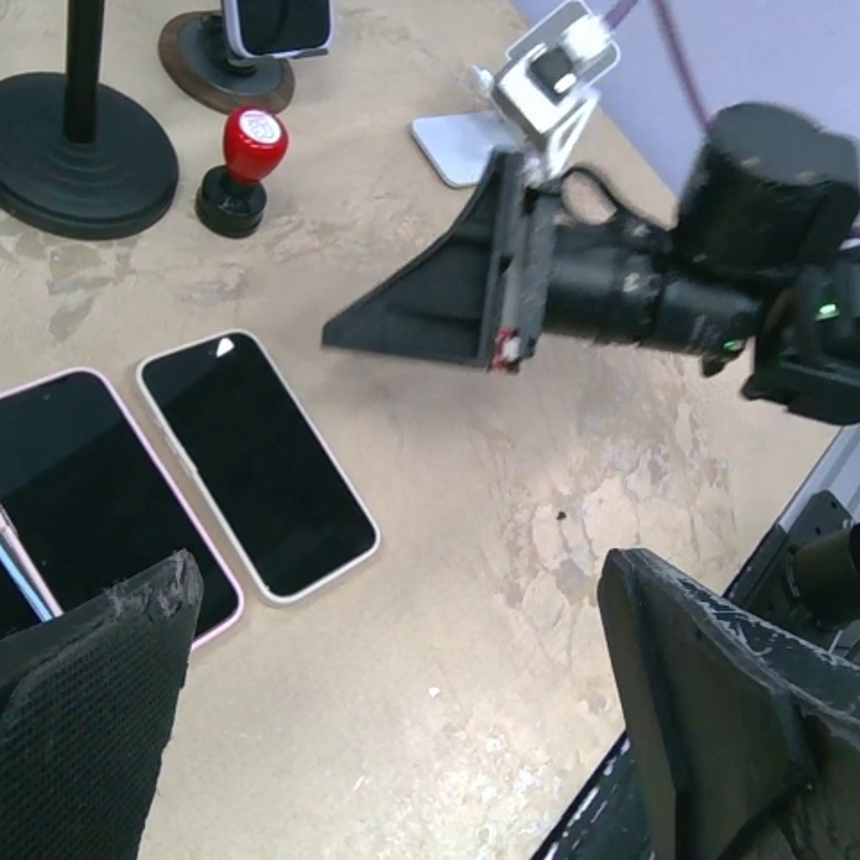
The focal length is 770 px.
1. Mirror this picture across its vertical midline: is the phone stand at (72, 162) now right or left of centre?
right
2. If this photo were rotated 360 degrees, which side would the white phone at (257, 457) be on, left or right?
left
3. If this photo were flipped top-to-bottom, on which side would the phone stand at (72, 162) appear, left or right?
left
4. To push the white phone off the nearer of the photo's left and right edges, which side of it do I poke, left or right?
right
